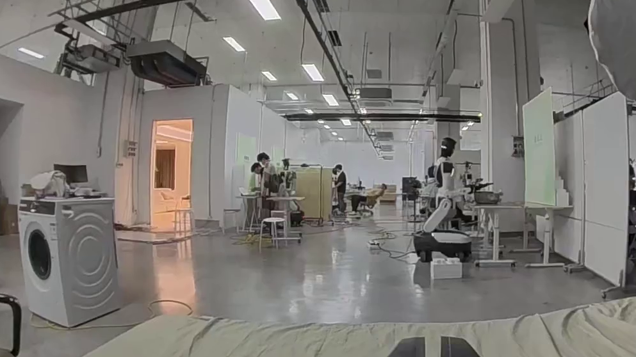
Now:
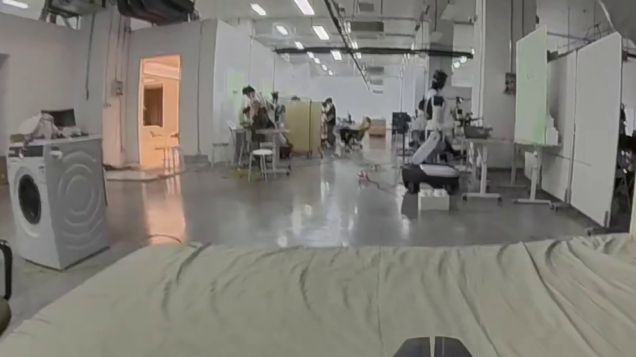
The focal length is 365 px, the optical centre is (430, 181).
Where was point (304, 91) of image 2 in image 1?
[314, 157]
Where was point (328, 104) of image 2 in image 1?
[338, 171]
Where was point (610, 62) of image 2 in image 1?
[616, 119]
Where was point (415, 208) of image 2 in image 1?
[428, 277]
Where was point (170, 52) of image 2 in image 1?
[183, 115]
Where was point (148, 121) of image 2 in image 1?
[160, 183]
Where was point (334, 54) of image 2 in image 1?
[344, 121]
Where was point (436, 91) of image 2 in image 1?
[445, 158]
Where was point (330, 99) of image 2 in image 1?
[340, 165]
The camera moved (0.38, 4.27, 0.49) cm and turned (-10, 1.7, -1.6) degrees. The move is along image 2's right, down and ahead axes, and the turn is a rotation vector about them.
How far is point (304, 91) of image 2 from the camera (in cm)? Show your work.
Same point in image 1: (314, 157)
Lens distortion: too large to triangulate
Depth by eye ≈ 744.9 cm
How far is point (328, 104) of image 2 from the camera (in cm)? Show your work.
Same point in image 1: (338, 171)
Lens distortion: small
Corrected for the turn = (338, 171) rotated by (10, -1.7, 1.6) degrees = (326, 103)
Parallax in x = 326 - 328 = -2 px, too small to triangulate
Depth by eye ≈ 755.7 cm
